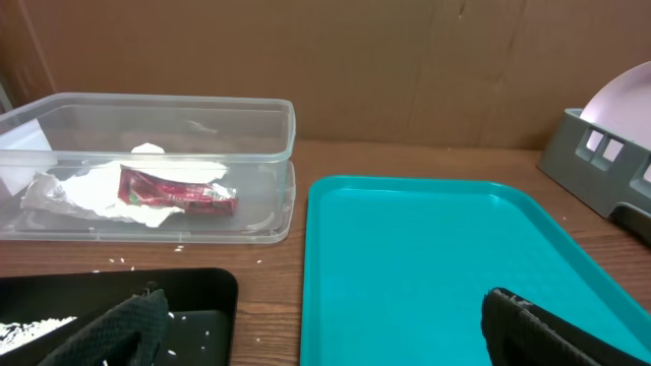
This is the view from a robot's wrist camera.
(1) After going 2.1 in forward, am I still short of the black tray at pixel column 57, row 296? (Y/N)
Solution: Y
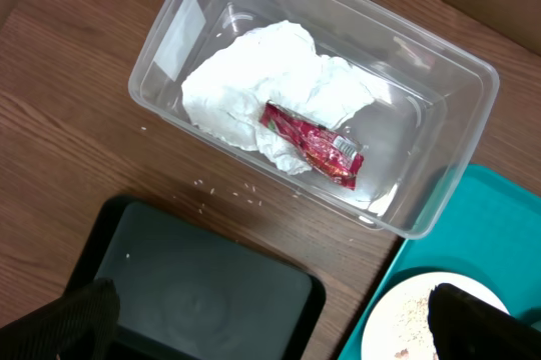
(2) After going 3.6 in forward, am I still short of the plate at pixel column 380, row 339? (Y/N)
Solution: Y
